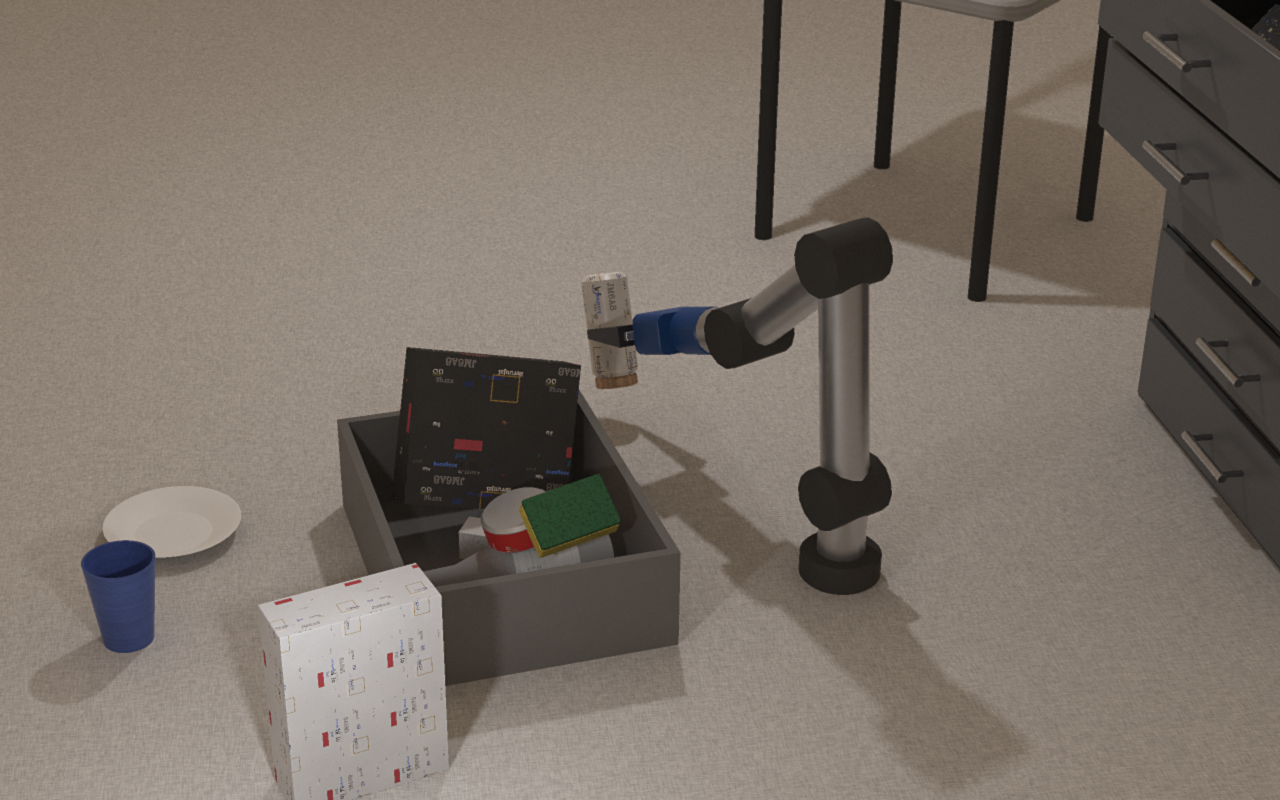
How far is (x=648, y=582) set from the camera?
216.2 centimetres

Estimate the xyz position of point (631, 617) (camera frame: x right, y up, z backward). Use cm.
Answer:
(-0.9, -23.6, -217.6)

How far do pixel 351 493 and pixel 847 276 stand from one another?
2.154 feet

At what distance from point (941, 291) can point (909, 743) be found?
43.72 inches

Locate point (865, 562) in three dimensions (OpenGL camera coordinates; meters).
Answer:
(0.258, -0.186, -2.300)

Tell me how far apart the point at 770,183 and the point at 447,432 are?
98.7 centimetres

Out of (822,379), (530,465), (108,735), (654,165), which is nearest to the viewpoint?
(108,735)

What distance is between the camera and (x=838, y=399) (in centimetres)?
221.4

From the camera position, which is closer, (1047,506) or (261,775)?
(261,775)

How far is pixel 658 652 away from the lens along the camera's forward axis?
2.200 meters

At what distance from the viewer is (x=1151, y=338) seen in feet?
8.712

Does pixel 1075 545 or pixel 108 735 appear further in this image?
pixel 1075 545

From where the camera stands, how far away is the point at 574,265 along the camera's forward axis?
3.100m

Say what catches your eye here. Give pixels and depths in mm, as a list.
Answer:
- plate [174,519]: 2426 mm
- cup [122,593]: 2143 mm

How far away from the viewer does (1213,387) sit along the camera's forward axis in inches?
97.99

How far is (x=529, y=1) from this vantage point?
4302mm

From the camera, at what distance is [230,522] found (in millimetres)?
2400

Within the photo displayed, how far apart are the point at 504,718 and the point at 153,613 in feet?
1.362
